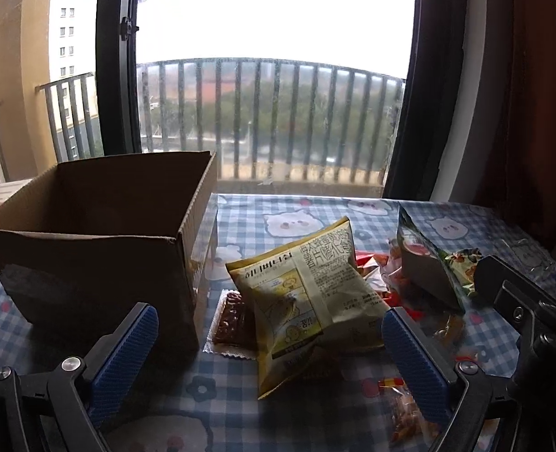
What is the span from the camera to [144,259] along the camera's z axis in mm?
189

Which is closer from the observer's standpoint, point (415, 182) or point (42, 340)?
point (42, 340)

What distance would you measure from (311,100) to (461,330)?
24.38 inches

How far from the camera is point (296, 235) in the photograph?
463 mm

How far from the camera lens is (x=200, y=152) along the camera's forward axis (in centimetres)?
33.4

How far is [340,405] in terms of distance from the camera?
8.94 inches

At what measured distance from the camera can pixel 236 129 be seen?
70.1 centimetres

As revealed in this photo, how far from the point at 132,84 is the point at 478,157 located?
92.4 cm

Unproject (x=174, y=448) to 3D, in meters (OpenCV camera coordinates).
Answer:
(-0.088, 0.193, 0.175)

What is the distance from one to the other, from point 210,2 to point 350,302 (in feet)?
2.29

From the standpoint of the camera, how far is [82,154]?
1.97 meters

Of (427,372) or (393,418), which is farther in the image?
(393,418)

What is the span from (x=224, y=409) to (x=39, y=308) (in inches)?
8.97

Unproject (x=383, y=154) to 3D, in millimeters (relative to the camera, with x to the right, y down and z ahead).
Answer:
(314, -212, 773)

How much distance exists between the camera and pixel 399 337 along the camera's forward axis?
0.10 metres

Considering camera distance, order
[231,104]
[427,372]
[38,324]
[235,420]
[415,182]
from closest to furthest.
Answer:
1. [427,372]
2. [235,420]
3. [38,324]
4. [231,104]
5. [415,182]

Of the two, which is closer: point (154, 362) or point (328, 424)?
point (328, 424)

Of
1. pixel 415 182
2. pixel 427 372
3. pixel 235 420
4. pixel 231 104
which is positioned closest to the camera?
pixel 427 372

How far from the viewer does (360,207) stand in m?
0.56

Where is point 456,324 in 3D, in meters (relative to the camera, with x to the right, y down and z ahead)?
(0.232, 0.127, 0.293)

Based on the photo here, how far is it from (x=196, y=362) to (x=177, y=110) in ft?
2.03

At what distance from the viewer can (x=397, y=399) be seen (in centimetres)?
22.1

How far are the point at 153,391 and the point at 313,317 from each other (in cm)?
17.2
